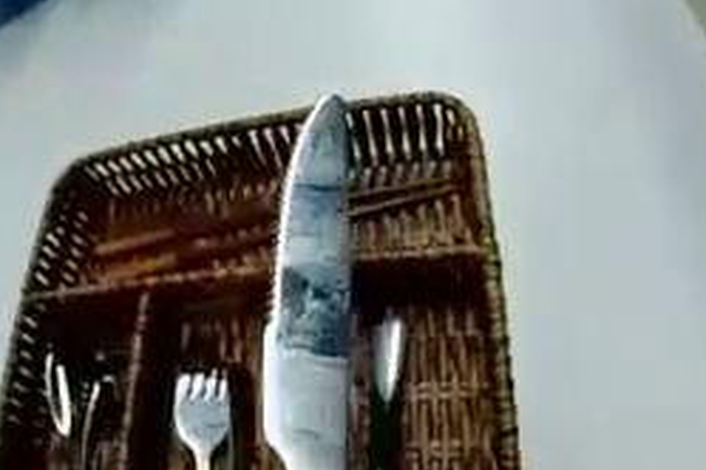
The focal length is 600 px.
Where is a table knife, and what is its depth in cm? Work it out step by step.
Location: (307, 324)
Endpoints: (262, 390), (347, 390)
Size in pixels = 347 − 262 = 85 px
Real size ≈ 1.9 cm
Distance from the camera = focal length × real size ÷ size in pixels = 600 × 1.9 ÷ 85 = 13.4 cm
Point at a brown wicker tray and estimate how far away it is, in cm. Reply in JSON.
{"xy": [163, 310], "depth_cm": 30.0}
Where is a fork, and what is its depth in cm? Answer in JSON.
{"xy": [199, 397], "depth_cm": 28.8}
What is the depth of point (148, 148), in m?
0.332
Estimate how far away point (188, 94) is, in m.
0.420
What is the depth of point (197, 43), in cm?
44.7
